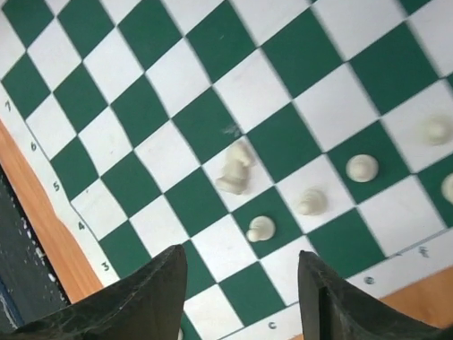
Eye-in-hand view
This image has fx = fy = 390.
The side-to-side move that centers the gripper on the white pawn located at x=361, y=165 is 6.6 cm to the right.
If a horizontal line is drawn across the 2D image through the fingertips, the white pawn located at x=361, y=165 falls above it.
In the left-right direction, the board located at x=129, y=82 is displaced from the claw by 8.2 cm to the left.
